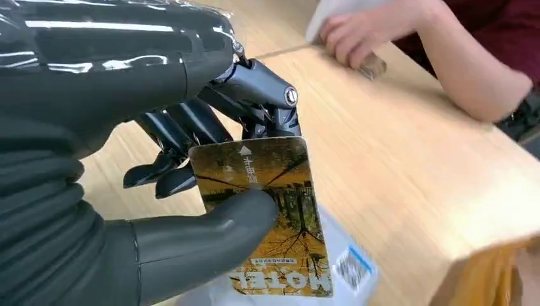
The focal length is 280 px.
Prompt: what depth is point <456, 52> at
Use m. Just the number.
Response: 0.336

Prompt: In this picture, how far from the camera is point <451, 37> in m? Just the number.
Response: 0.329

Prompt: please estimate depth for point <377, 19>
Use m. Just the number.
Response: 0.342

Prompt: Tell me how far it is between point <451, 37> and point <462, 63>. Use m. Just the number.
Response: 0.037

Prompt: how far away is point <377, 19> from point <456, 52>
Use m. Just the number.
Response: 0.104

